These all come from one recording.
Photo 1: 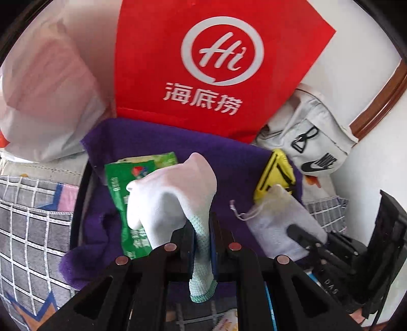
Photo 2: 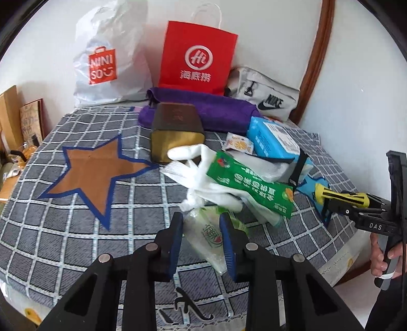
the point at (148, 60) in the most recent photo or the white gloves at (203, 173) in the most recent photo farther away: The point at (148, 60) in the most recent photo
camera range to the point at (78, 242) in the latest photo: 0.119 meters
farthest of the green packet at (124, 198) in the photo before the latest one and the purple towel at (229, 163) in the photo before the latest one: The purple towel
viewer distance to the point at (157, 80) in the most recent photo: 0.493 meters
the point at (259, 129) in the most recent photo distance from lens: 0.324 meters
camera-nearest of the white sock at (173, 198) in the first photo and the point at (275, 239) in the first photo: The white sock at (173, 198) in the first photo
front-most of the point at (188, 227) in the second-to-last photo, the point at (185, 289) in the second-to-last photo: The point at (188, 227) in the second-to-last photo
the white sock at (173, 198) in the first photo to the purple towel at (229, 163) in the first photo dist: 0.165 meters
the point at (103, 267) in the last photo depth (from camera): 0.050 meters
